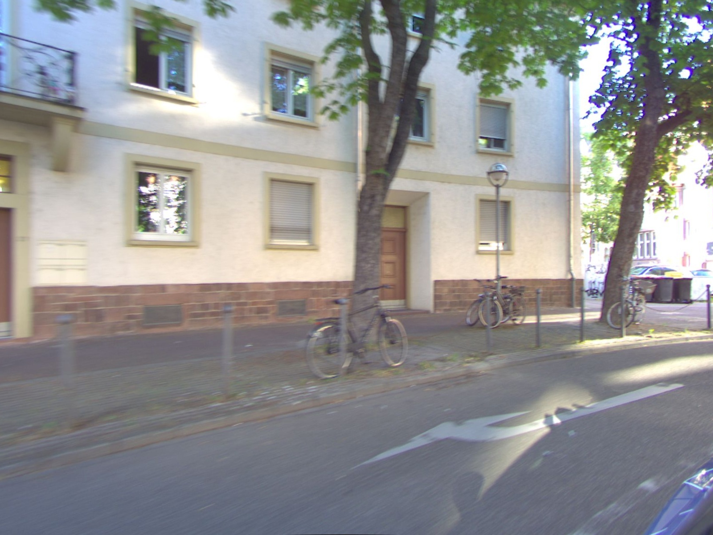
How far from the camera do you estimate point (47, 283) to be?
7.85 metres

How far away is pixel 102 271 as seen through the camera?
8.42 meters

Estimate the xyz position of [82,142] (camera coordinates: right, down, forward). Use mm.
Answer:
(-5210, -2289, 8220)

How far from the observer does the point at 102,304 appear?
27.4 feet

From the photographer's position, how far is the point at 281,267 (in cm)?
1068

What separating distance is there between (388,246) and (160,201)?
648 centimetres

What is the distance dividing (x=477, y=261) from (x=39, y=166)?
11164 mm

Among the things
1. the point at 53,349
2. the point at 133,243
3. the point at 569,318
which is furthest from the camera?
the point at 569,318

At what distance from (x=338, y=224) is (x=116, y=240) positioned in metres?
5.20

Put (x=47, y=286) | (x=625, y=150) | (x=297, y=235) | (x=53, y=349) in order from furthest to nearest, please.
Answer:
1. (x=625, y=150)
2. (x=297, y=235)
3. (x=47, y=286)
4. (x=53, y=349)

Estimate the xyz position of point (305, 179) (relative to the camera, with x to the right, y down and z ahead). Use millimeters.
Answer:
(-1266, -2117, 10993)

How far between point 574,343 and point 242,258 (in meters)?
7.07

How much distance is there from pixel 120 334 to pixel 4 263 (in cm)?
227

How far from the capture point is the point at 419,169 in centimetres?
1276

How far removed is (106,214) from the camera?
27.8ft

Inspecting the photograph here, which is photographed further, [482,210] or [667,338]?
[482,210]

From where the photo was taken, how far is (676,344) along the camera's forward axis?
335 inches

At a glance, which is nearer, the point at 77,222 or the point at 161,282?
the point at 77,222

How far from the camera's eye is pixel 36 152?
7.75m

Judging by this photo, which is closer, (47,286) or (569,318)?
(47,286)

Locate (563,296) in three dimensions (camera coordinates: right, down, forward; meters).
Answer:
(6.76, 0.91, 14.72)

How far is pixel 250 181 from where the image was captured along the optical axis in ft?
33.7

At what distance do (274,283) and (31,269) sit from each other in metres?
4.75
